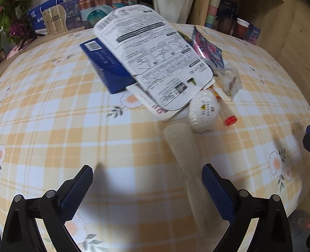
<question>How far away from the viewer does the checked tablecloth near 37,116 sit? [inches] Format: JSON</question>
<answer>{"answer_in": 5.6}</answer>
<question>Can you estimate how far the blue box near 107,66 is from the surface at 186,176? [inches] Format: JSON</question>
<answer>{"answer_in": 5.8}</answer>
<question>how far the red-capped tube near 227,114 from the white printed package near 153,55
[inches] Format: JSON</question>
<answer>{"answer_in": 4.8}</answer>
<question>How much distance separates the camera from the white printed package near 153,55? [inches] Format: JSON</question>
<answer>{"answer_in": 5.9}</answer>
